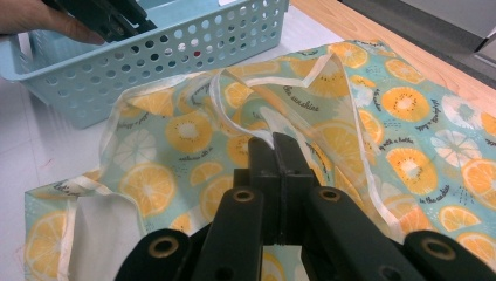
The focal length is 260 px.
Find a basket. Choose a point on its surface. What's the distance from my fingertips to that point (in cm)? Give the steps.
Where the fingertips would meet: at (267, 155), depth ≈ 11.2 cm
Basket: at (208, 34), depth ≈ 26.8 cm
Ahead = object depth − fingertip depth = 26.8 − 11.2 = 15.6 cm
Right of the fingertips ≈ -5.0 cm
Down from the fingertips ≈ -11.8 cm
Total distance = √(ahead² + right² + down²) = √(15.6² + (-5.0)² + (-11.8)²) = 20.2 cm
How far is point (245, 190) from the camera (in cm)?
7.5
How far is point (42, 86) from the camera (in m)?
0.211
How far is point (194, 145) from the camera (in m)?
0.223
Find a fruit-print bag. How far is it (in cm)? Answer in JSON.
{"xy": [397, 141], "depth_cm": 24.9}
